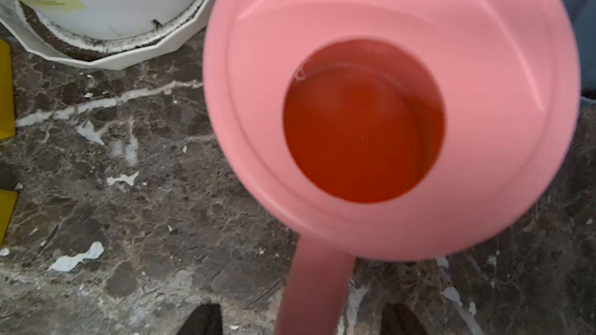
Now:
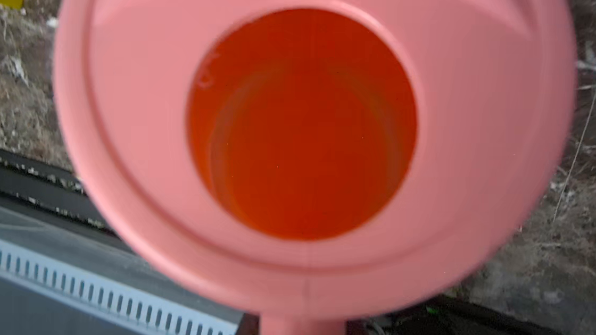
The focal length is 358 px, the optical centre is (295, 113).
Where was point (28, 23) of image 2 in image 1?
[12, 273]
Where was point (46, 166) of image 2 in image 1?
out of view
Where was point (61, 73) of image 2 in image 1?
moved
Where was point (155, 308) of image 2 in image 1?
out of view
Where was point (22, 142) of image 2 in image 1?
out of view
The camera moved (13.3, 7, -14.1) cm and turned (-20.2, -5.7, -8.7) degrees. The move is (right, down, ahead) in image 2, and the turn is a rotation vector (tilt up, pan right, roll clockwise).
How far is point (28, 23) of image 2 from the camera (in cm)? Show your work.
In image 1: (12, 273)
Lens distortion: small, but non-square pixels can throw off triangulation
Estimated depth ≈ 36.6 cm
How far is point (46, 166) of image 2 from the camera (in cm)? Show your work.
In image 1: out of view, so can't triangulate
Estimated depth ≈ 37.5 cm
